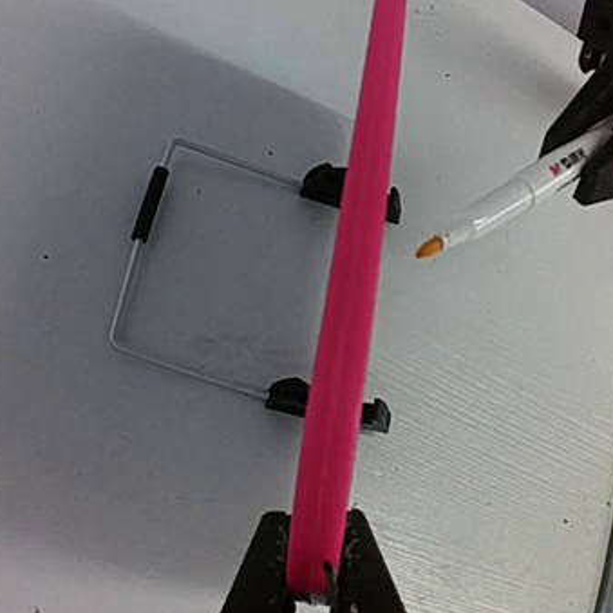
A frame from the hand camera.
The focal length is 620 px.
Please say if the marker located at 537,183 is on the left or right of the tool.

Right

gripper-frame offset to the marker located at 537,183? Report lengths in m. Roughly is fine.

Right 0.06 m, up 0.03 m, forward 0.08 m

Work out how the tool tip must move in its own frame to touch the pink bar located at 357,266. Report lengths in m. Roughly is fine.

Right 0.00 m, up 0.05 m, forward 0.01 m

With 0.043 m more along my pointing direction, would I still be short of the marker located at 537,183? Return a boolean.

True

